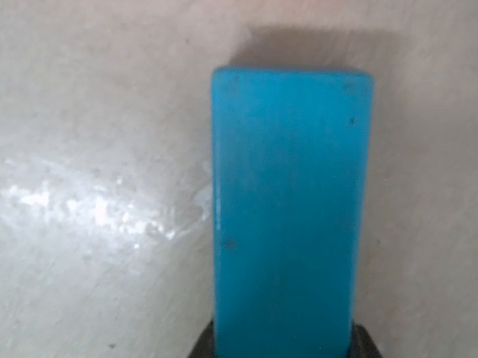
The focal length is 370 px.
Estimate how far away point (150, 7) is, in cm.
7.8
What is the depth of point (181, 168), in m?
0.09
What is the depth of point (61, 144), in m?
0.08
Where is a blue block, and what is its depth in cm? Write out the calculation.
Location: (279, 323)
Opposite edges: (214, 269), (354, 273)
Span in the image = √((354 − 214)² + (273 − 269)²) = 140 px
Physical span ≈ 2.9 cm
Depth = focal length × physical span ÷ span in the image = 370 × 2.9 ÷ 140 = 7.7 cm
